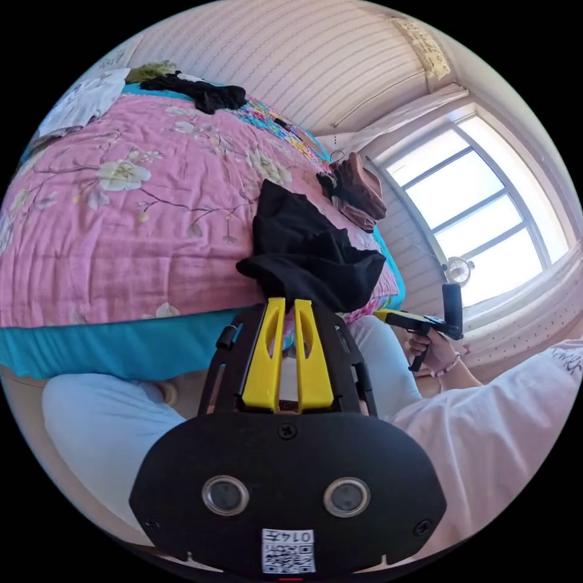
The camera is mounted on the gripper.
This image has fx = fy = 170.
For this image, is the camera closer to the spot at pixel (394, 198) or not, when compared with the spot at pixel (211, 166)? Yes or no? no
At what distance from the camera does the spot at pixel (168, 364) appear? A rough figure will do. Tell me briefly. Depth: 17 centimeters.
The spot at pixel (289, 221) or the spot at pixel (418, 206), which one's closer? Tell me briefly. Should be the spot at pixel (289, 221).
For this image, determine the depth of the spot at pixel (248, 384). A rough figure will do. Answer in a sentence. It's roughly 7 centimeters from the lens.
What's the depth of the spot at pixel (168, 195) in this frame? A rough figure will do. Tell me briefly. Approximately 19 centimeters.
